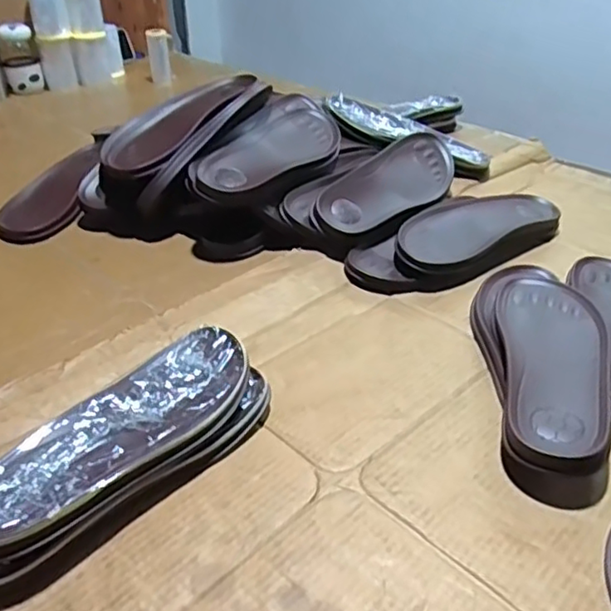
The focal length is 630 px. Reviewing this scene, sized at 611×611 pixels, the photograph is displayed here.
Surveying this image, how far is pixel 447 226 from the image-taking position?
2.415ft

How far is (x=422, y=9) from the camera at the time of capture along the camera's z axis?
254.0cm

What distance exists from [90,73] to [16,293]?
0.867 metres

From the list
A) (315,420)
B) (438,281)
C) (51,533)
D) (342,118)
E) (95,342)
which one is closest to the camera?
(51,533)

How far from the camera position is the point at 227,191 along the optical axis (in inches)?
27.72

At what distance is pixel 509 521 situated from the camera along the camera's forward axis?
438 mm

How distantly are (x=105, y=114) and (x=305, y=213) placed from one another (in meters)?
0.702

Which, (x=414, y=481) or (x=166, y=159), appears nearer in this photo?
(x=414, y=481)

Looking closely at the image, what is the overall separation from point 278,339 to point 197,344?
0.324 feet

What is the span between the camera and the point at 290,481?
0.466m

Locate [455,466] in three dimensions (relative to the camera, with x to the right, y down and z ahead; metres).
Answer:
(0.114, 0.123, 0.478)

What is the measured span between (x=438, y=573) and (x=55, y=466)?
26.6 cm

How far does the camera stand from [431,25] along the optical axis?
100.11 inches

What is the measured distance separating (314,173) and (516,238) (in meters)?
0.261

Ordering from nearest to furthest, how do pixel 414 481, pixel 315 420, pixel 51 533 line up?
pixel 51 533 → pixel 414 481 → pixel 315 420

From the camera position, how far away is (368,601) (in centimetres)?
38.6

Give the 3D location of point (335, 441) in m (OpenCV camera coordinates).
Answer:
(0.024, 0.108, 0.500)

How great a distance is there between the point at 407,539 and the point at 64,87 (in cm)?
125.7

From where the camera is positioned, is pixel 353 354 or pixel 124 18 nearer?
pixel 353 354

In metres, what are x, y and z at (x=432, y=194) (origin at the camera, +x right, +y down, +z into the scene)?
(0.166, -0.144, 0.816)

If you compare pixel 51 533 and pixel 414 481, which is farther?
pixel 414 481

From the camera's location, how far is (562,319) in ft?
1.950

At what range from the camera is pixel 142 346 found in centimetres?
58.5
